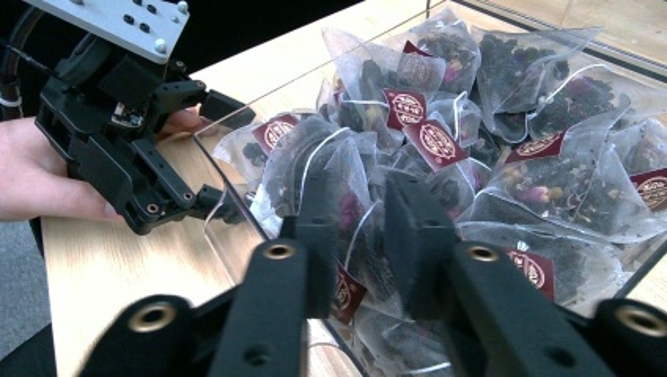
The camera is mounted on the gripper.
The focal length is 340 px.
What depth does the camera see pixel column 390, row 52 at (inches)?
6.1
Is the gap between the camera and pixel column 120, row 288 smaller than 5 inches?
nope
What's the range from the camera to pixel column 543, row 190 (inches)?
4.5
